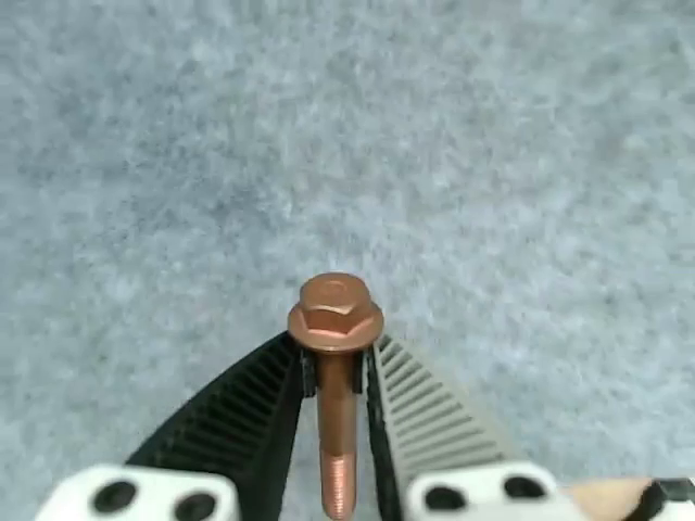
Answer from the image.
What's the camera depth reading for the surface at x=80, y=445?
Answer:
17.1 cm
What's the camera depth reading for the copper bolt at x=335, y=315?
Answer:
10.6 cm
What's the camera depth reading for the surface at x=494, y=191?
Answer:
13.1 cm
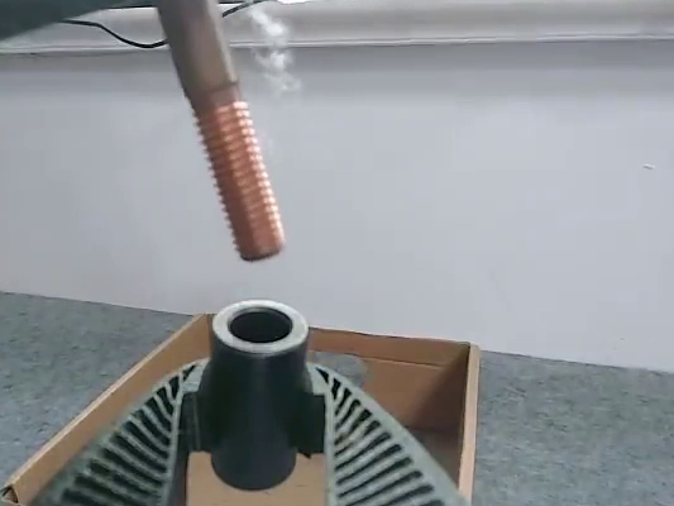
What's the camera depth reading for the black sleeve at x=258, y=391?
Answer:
10.8 cm
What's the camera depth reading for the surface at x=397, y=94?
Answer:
43.4 cm
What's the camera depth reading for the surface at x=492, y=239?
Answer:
45.4 cm
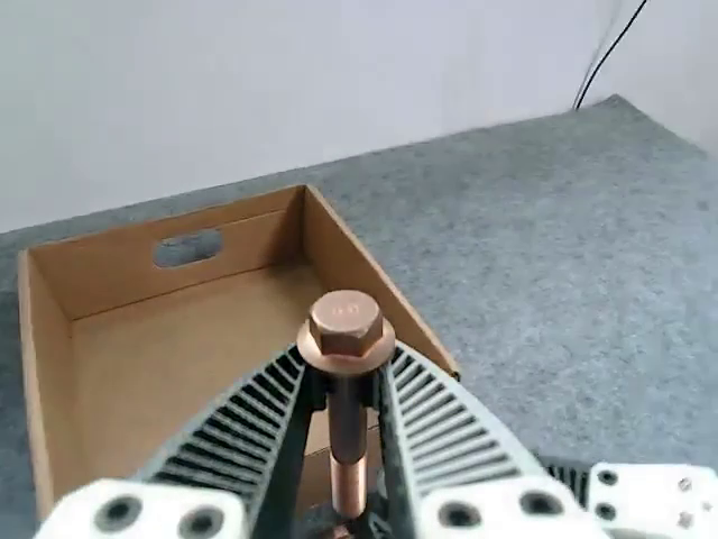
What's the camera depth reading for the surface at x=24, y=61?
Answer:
34.0 cm
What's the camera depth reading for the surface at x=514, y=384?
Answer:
32.5 cm
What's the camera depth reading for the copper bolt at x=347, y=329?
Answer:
10.8 cm
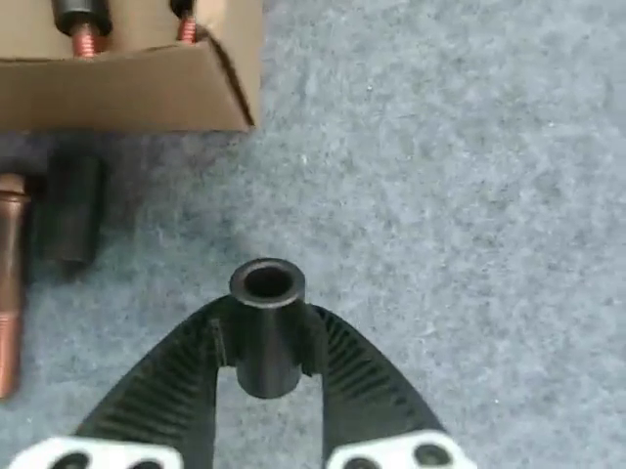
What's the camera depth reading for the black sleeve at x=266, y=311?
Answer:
10.4 cm
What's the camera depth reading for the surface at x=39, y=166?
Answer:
16.4 cm
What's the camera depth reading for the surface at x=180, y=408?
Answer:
8.7 cm
